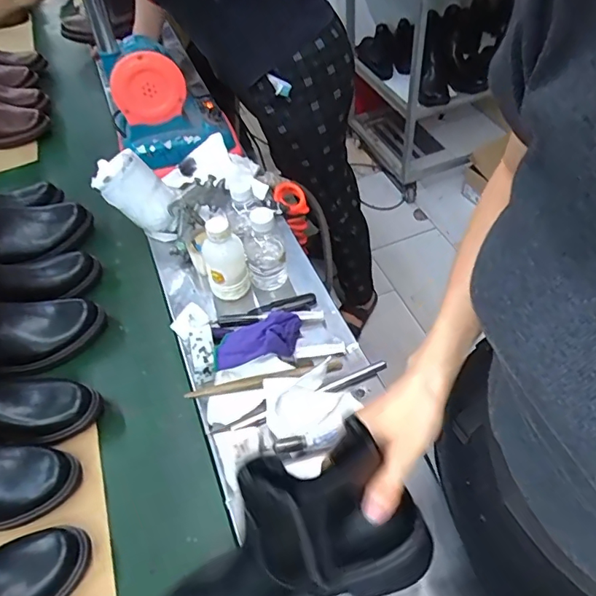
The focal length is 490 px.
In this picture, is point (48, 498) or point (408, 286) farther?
point (408, 286)

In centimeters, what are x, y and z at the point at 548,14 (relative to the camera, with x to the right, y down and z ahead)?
(11.1, -12.6, 21.8)

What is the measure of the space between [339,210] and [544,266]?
1107mm

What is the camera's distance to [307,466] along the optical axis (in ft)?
2.016

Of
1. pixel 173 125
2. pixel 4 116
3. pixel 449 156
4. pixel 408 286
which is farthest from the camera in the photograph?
pixel 449 156

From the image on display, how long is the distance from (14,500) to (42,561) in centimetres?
9.5

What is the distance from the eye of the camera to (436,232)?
6.332 ft

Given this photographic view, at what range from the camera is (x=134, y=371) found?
2.340 feet

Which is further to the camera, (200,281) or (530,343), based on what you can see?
(200,281)

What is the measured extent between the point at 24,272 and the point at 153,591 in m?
0.514

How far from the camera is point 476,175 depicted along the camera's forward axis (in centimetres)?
201.7

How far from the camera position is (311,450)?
575 millimetres

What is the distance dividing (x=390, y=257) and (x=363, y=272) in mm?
391

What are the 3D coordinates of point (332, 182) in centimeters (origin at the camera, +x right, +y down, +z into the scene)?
(8.9, -29.7, 125.7)

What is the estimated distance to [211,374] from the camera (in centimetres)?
64.3

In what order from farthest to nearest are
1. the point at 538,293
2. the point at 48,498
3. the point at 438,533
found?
the point at 48,498
the point at 438,533
the point at 538,293

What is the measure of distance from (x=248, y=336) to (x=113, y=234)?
41.2 cm

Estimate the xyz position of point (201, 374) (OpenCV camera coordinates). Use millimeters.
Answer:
(-126, 100, 640)

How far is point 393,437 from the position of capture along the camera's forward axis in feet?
1.251

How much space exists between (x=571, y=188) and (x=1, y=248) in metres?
0.870

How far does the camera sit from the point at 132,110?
880 millimetres

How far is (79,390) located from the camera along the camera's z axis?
65.3 centimetres
